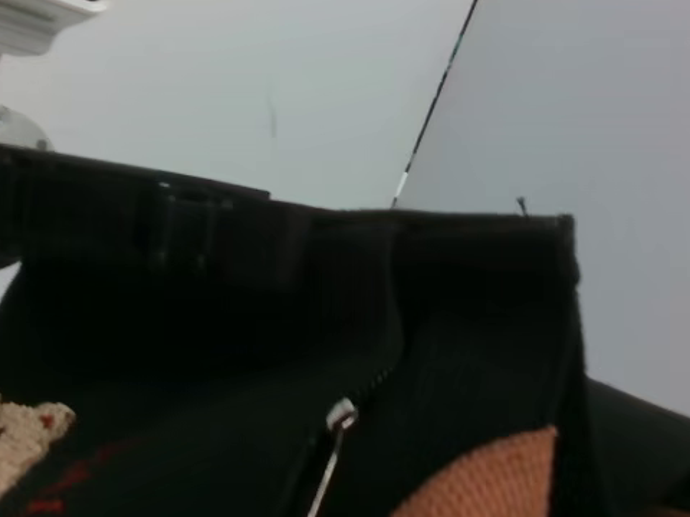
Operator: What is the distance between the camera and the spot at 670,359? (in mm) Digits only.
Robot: 579
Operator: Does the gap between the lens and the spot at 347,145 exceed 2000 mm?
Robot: no
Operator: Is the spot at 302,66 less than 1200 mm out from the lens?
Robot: yes
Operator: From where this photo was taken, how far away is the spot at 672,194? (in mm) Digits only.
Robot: 623
